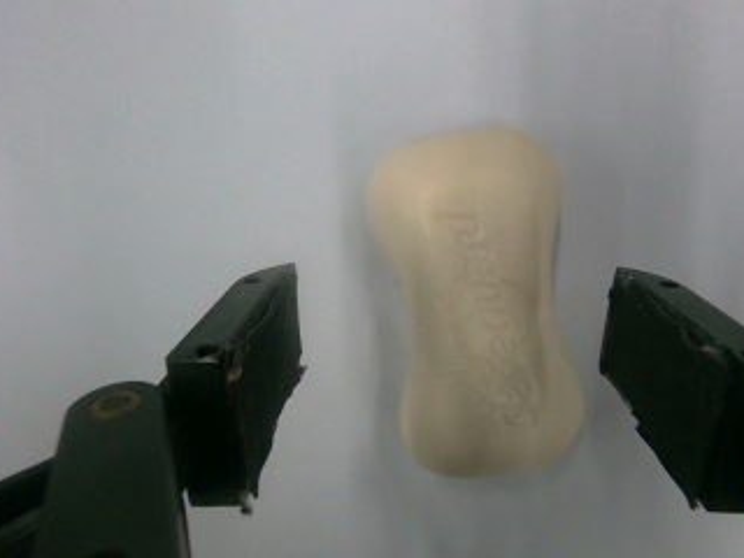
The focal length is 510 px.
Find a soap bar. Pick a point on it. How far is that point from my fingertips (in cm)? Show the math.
Where the fingertips would meet: pixel (441, 308), depth ~ 11.2 cm
Soap bar: pixel (466, 184), depth ~ 12.3 cm
Ahead = object depth - fingertip depth = 12.3 - 11.2 = 1.1 cm
Right of the fingertips ~ 0.7 cm
Down from the fingertips ~ -2.9 cm
Straight-line distance = sqrt(ahead**2 + right**2 + down**2) = sqrt(1.1**2 + 0.7**2 + (-2.9)**2) = 3.2 cm
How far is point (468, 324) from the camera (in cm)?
12.2
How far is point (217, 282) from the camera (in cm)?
15.3
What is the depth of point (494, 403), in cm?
12.7
